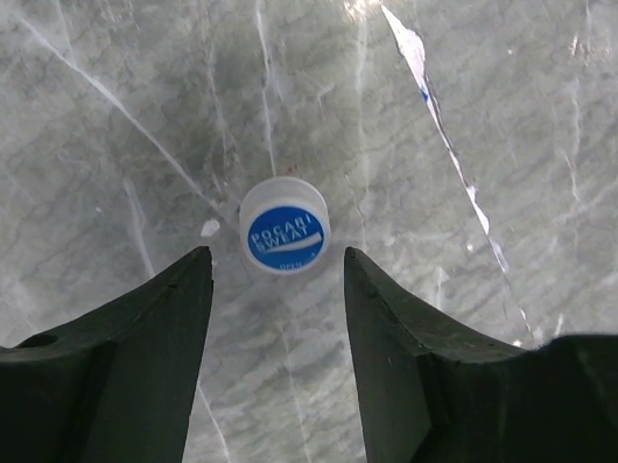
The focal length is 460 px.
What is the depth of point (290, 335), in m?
0.19
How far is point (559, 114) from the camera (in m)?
0.15
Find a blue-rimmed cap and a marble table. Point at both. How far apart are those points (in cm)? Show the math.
Blue-rimmed cap: at (283, 224), depth: about 14.4 cm
Marble table: at (75, 64), depth: about 13.2 cm
Gap in the image plane: about 7.6 cm
Depth gap = 14.4 - 13.2 = 1.2 cm
Straight-line distance = sqrt(gap in the image plane^2 + depth gap^2) = sqrt(7.6^2 + 1.2^2) = 7.7 cm
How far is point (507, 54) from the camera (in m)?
0.14
